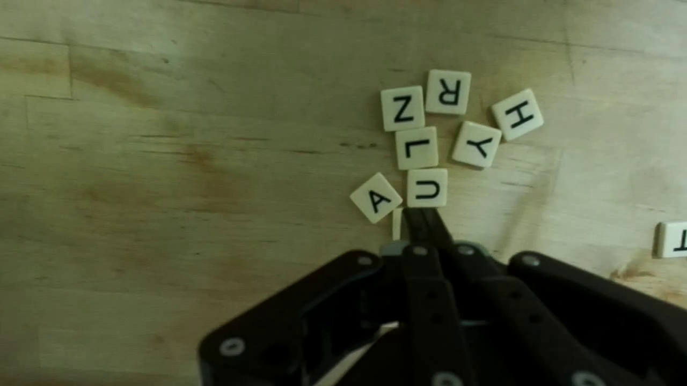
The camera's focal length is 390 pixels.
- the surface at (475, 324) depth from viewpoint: 0.097 m
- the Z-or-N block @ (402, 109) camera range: 0.178 m
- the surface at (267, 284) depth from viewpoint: 0.201 m
